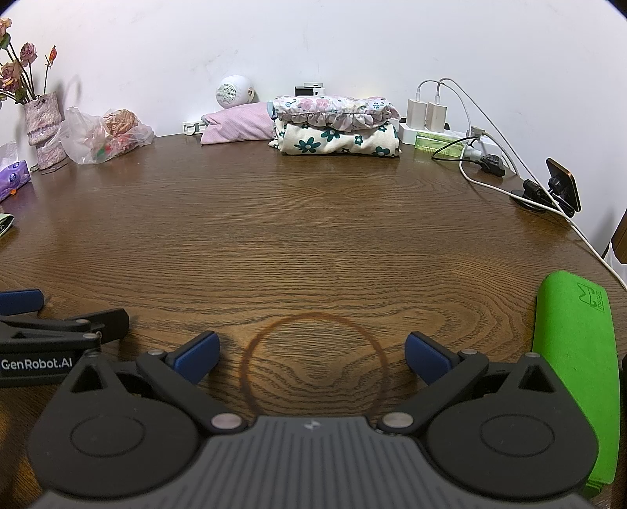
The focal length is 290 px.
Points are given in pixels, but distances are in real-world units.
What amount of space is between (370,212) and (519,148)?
0.58m

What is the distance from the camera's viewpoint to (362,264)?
218 millimetres

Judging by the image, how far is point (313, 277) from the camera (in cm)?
20.6

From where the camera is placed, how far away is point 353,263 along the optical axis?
0.22 m

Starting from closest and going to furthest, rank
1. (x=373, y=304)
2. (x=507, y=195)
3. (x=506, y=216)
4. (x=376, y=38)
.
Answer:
(x=373, y=304) → (x=506, y=216) → (x=507, y=195) → (x=376, y=38)

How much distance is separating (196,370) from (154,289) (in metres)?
0.11

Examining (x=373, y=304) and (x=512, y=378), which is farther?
(x=373, y=304)

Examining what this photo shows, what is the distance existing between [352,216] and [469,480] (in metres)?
0.25

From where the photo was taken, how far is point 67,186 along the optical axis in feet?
1.33

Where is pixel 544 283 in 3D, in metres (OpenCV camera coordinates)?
(0.175, 0.013, 0.173)

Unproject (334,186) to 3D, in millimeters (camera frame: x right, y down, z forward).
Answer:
(23, -93, 332)

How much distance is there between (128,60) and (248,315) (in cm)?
79.1

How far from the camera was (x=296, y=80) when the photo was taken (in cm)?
54.9

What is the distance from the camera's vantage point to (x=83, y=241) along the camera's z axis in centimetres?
24.7

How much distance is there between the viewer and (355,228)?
25.7cm

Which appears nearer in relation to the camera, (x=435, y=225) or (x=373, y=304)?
(x=373, y=304)

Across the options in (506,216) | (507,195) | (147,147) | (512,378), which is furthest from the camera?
(147,147)

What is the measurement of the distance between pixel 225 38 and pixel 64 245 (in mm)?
553

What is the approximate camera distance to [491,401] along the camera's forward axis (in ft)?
0.18

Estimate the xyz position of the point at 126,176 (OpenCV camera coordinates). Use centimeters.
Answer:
(-31.0, -15.0, 39.8)

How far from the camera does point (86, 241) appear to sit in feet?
0.81

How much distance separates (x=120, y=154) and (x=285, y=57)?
42.3 cm

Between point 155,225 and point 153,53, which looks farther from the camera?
point 153,53
